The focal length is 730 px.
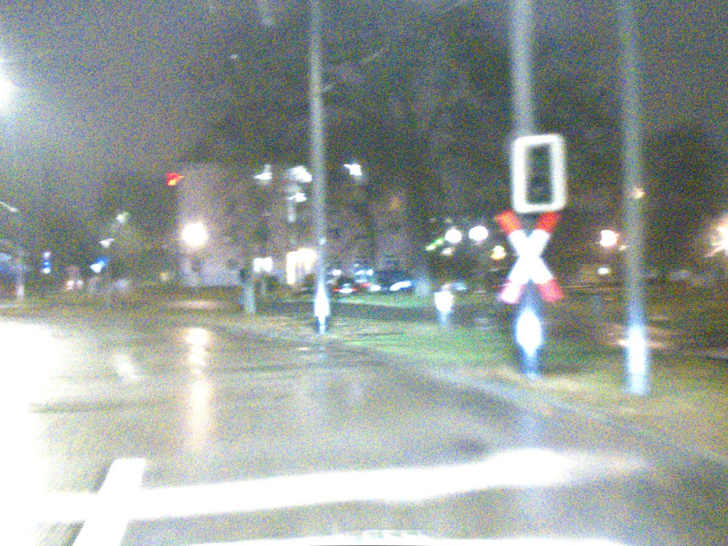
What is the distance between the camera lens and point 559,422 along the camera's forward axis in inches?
295

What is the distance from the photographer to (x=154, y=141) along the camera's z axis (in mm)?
26030

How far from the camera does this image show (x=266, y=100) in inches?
870

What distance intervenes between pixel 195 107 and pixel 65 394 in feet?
57.4

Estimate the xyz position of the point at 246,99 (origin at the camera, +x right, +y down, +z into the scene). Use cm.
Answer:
(-350, -494, 2195)

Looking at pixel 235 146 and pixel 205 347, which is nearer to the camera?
pixel 205 347

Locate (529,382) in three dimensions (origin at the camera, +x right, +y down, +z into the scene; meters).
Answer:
(2.19, 1.39, 9.73)

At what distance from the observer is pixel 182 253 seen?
2904 inches

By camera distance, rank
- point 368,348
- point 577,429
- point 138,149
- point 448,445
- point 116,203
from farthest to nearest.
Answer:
point 116,203, point 138,149, point 368,348, point 577,429, point 448,445

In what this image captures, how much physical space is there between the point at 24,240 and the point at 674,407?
50576 millimetres

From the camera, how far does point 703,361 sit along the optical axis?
11430 millimetres

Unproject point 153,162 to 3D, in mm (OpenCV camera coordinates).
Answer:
(-7355, -3674, 25645)

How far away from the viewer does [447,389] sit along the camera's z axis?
9.70 meters

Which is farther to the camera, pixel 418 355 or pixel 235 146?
pixel 235 146

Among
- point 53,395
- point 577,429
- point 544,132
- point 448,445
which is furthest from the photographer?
point 544,132

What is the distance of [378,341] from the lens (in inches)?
624

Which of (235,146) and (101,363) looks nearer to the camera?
(101,363)

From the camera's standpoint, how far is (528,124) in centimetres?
3341

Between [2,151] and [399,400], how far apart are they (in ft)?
106

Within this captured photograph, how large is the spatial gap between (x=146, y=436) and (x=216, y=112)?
17708mm

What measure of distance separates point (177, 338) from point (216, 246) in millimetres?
56538

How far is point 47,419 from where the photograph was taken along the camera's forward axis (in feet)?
26.0

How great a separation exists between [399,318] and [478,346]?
6.48 metres
